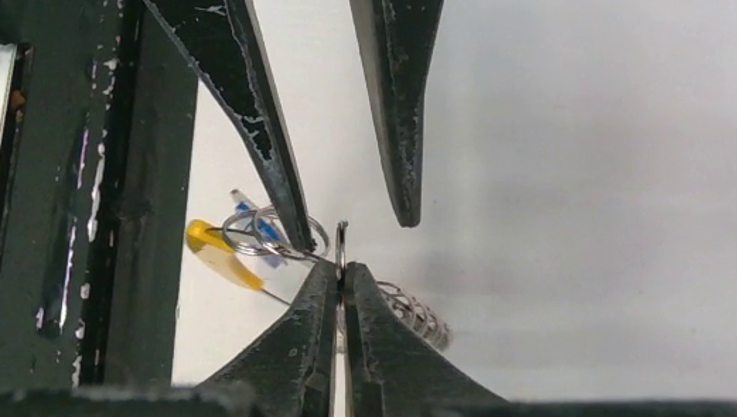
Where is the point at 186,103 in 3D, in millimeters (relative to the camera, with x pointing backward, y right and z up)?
(-306, -93, 53)

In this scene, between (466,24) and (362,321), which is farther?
(466,24)

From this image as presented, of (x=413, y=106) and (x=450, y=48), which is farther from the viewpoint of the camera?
(x=450, y=48)

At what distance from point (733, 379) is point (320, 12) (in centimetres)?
28.5

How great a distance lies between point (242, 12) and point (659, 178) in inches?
11.16

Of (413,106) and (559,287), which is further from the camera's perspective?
(559,287)

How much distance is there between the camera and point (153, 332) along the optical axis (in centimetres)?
28.1

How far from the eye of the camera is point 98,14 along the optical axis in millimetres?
300

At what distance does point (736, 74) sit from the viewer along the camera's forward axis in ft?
1.159

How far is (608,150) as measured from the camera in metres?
0.331

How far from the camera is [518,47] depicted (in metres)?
0.336

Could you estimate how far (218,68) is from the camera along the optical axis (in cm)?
11.7

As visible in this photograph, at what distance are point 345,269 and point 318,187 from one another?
0.168 meters

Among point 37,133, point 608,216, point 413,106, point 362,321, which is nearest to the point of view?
point 362,321

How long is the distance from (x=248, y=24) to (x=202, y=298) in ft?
0.625

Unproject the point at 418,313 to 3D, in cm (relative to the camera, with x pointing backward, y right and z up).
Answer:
(-28.8, 2.3, -4.9)

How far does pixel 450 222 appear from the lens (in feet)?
1.011

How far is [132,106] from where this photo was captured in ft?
0.989

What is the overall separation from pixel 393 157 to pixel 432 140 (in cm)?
18.0

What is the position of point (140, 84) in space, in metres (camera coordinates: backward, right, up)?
(-0.305, -0.116, 0.063)

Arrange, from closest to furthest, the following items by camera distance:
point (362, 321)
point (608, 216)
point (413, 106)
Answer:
1. point (362, 321)
2. point (413, 106)
3. point (608, 216)

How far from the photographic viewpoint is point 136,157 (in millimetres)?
297

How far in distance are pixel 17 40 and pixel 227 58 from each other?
233 millimetres
